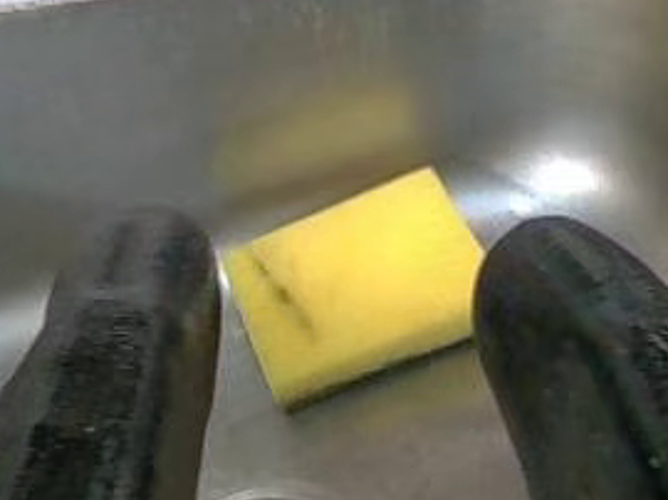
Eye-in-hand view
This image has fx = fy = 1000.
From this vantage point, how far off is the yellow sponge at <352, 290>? 37.8 centimeters
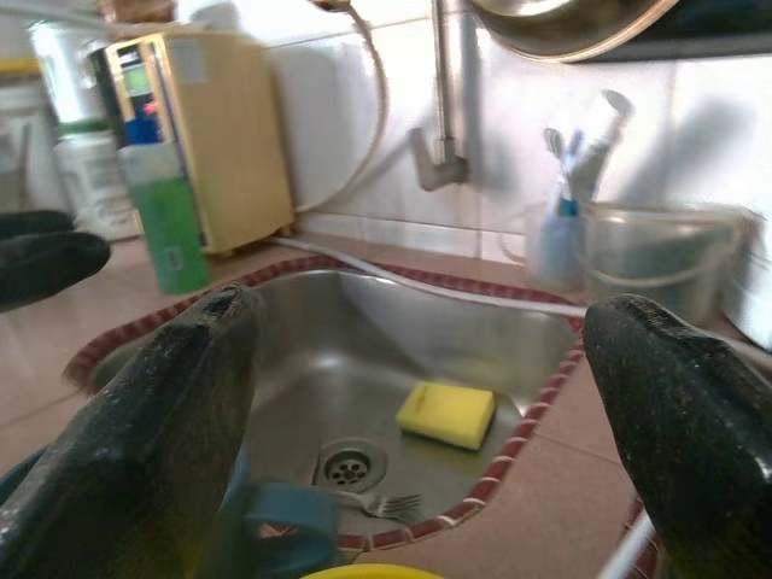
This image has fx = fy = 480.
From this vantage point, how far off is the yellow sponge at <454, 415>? 53.0 centimeters
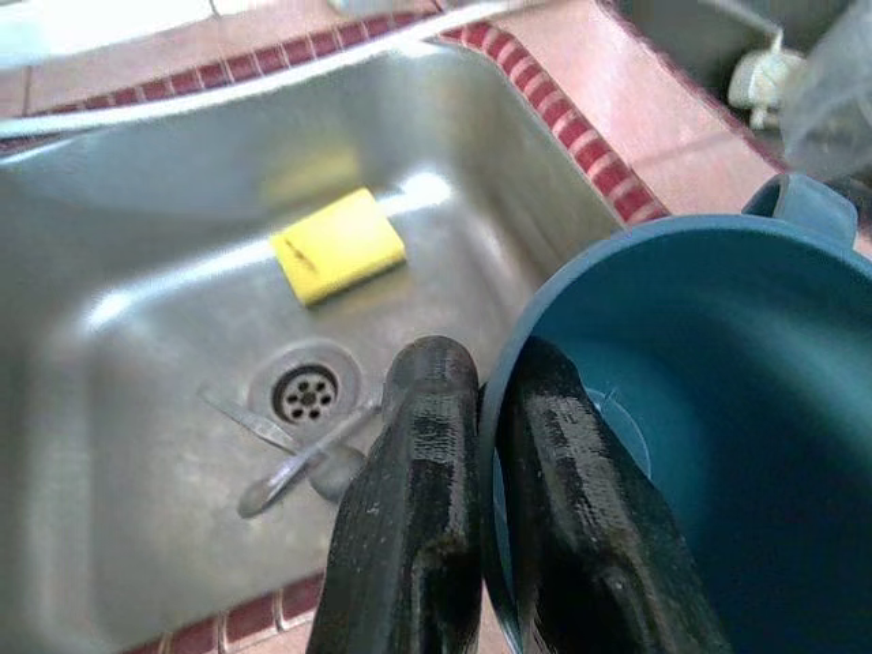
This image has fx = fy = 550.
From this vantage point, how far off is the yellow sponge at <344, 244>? 44.5 centimeters
